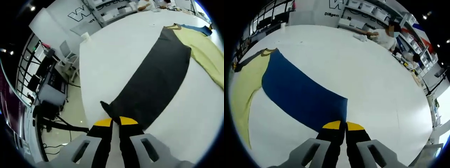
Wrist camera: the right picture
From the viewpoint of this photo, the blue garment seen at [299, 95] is 16.0 cm away.
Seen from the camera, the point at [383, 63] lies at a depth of 40.8 cm.
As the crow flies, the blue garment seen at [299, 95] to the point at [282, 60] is 17.2 cm.
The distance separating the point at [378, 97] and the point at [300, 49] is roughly 37.3 cm.
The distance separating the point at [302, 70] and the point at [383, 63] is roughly 45.2 cm.
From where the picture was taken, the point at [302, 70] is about 20.4 cm away.
